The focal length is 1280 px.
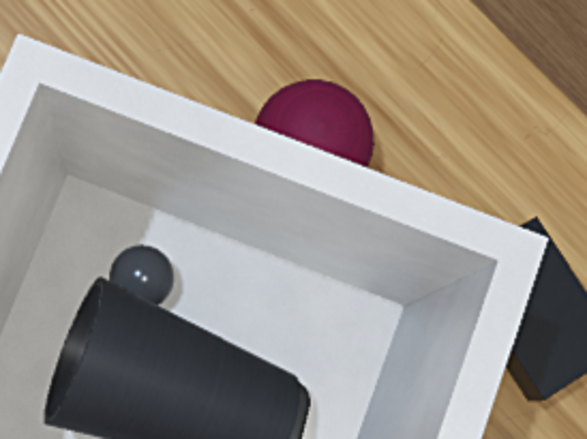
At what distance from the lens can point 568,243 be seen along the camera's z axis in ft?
2.076

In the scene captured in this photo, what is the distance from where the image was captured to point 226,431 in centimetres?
53.7

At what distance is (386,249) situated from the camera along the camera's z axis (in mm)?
504

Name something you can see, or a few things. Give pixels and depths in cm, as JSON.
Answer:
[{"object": "ball", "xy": [144, 273], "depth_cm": 57.4}, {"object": "cup", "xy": [170, 386], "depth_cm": 52.5}]

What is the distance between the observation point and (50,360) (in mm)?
592

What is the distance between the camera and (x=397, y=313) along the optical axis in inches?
24.20

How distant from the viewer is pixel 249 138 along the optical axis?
449 millimetres

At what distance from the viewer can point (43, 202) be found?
565 millimetres
